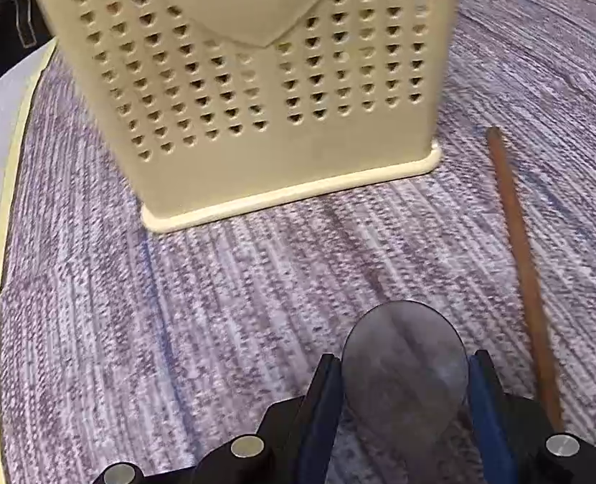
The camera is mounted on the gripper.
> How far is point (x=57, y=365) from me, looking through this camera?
15 centimeters
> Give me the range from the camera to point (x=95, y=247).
18 centimeters
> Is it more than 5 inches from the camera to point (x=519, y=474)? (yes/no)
no
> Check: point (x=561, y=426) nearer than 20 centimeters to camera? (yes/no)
yes
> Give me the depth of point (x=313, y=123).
15 centimeters
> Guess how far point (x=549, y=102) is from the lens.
20 centimeters
